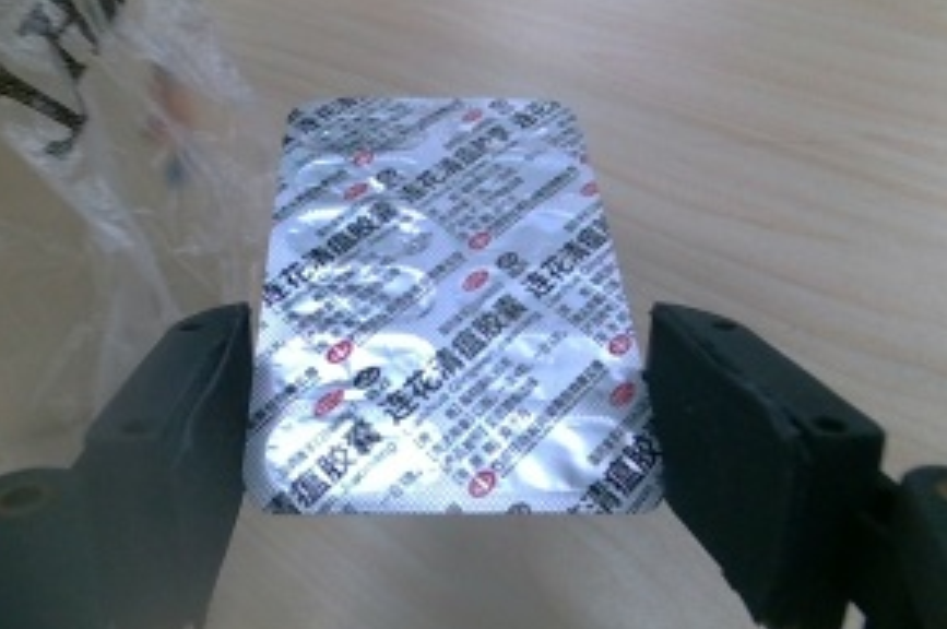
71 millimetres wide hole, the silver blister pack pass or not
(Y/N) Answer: Y
